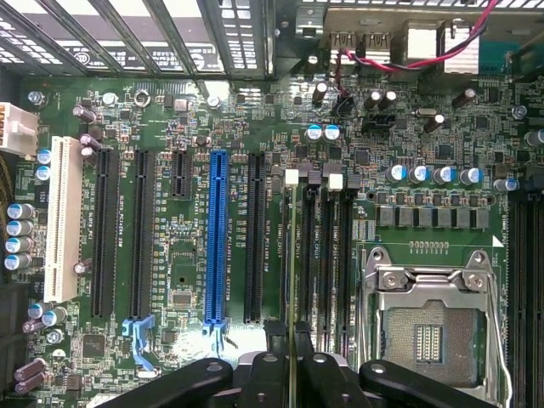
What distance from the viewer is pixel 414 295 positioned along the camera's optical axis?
174 mm

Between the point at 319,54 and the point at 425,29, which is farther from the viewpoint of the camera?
the point at 319,54

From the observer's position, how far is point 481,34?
165 mm

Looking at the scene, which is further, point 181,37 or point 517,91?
point 517,91

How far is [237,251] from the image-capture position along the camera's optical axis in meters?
0.183

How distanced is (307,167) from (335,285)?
6.5 centimetres

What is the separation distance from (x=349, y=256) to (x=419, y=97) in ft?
0.319

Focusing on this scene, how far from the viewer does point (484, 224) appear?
0.580 ft

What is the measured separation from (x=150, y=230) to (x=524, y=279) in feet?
0.672

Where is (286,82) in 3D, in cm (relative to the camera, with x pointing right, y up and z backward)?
(0.9, 7.0, -18.7)

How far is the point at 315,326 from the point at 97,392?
12.4cm

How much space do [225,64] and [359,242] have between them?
0.385 feet

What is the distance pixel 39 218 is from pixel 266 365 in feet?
0.520

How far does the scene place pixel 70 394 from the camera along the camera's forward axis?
180mm

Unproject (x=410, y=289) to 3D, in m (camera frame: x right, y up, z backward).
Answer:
(0.073, -0.043, -0.176)

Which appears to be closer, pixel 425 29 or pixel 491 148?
pixel 425 29

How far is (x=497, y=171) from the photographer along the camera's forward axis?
182 mm

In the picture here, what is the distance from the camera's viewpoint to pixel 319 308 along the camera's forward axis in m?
0.180

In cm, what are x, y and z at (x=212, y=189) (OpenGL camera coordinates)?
(-3.1, 1.0, -17.6)

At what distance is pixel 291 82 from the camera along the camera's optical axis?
0.613 ft

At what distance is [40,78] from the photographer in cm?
18.7
